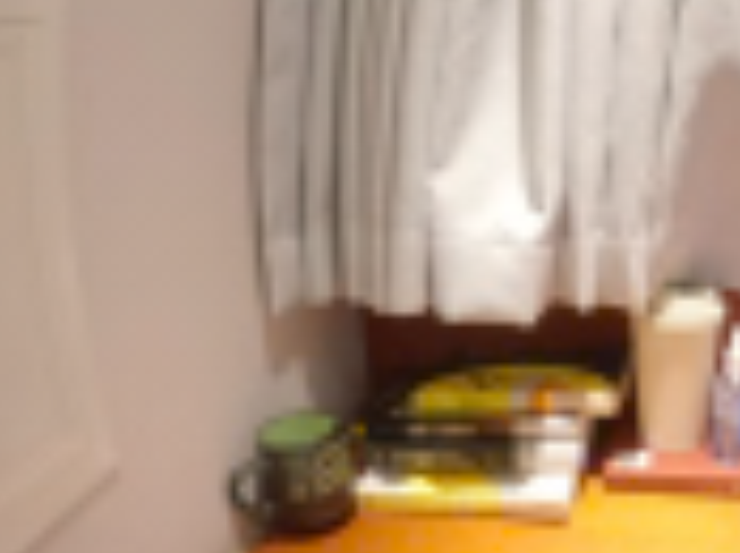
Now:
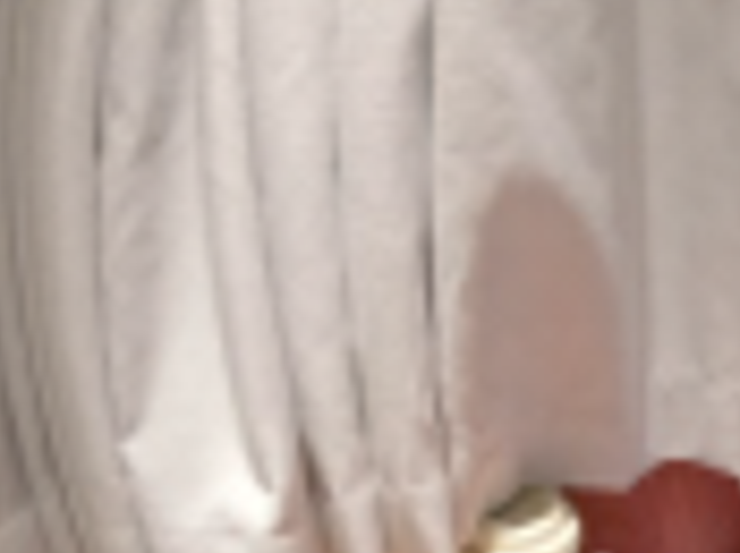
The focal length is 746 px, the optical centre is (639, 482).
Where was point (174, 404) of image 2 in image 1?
[476, 156]
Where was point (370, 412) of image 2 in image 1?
[611, 185]
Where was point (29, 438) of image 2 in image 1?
[320, 183]
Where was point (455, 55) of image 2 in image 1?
out of view
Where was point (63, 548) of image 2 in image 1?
[320, 272]
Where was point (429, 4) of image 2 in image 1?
out of view
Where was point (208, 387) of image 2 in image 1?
[505, 149]
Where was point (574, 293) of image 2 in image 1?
out of view
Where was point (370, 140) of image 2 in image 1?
[642, 19]
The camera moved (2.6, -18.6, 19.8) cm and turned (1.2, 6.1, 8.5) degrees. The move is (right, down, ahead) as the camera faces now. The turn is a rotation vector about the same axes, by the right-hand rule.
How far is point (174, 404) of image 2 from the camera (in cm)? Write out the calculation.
Same point in image 1: (476, 156)
Lens distortion: too large to triangulate
Depth ≈ 35.0 cm
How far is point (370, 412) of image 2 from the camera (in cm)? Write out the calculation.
Same point in image 1: (611, 185)
Lens distortion: too large to triangulate
Depth ≈ 38.6 cm
